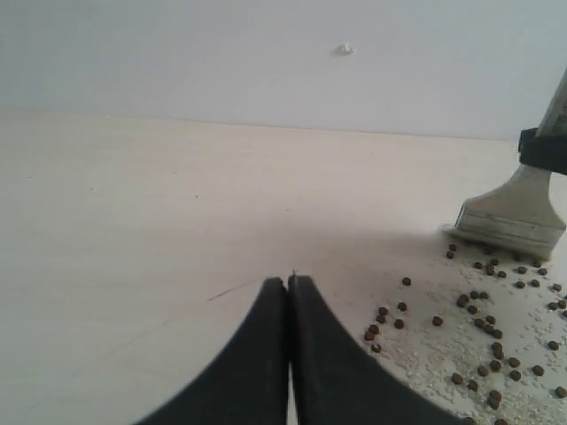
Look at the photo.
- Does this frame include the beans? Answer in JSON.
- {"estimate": true}
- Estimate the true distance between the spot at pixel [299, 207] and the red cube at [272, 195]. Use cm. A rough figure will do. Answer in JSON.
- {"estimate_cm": null}
